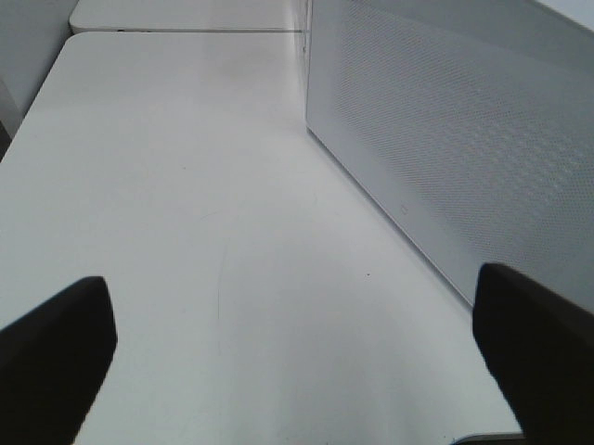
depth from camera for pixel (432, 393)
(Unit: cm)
Pixel (432, 393) sits about 34.7 cm away.
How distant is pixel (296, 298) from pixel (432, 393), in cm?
Roughly 12.9 cm.
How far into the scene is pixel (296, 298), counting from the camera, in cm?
I'd estimate 39.8 cm.
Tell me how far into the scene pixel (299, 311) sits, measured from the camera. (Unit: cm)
Roughly 39.0 cm.
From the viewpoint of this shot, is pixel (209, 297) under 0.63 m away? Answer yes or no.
yes
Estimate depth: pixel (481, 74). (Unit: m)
Depth: 0.293 m.
